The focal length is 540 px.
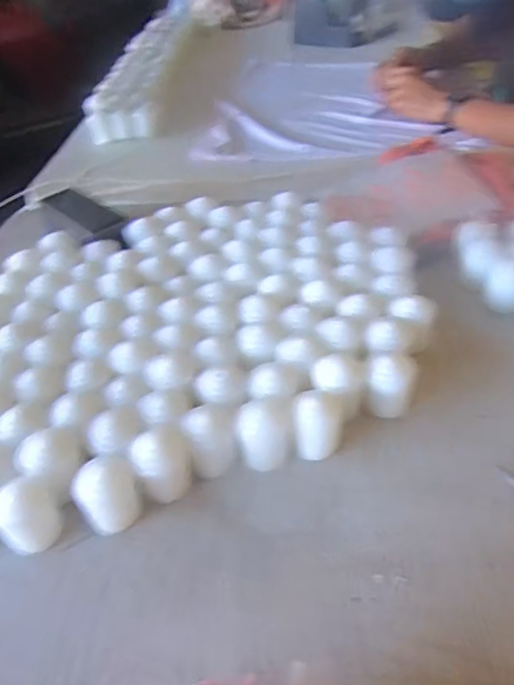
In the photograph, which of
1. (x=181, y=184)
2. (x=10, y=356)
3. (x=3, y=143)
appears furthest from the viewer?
(x=3, y=143)

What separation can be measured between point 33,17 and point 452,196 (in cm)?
172.4

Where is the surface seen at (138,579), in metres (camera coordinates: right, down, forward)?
(-0.074, 0.148, 0.337)

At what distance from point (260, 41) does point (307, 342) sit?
1.186 metres

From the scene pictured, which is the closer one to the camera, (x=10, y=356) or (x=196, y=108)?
(x=10, y=356)

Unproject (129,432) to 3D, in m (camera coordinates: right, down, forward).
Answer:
(-0.089, 0.063, 0.375)

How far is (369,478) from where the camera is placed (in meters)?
0.377

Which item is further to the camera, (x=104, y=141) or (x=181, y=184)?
(x=104, y=141)

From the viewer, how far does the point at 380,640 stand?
0.997 feet

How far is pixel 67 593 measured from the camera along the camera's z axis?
33.6 cm

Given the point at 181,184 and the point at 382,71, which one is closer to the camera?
the point at 181,184

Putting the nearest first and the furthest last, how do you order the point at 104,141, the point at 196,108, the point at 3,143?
1. the point at 104,141
2. the point at 196,108
3. the point at 3,143

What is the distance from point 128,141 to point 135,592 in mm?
790

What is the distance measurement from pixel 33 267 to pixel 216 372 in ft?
0.824

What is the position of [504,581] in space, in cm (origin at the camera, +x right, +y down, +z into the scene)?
(14.6, 14.1, 31.7)

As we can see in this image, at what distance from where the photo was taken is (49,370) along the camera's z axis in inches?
16.71

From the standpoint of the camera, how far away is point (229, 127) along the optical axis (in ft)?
2.934

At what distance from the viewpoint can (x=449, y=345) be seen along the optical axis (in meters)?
0.465

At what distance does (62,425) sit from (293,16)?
4.508 feet

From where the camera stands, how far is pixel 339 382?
399mm

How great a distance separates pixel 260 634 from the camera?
0.313 meters

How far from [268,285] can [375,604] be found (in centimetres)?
27.7

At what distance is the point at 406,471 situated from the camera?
0.380m
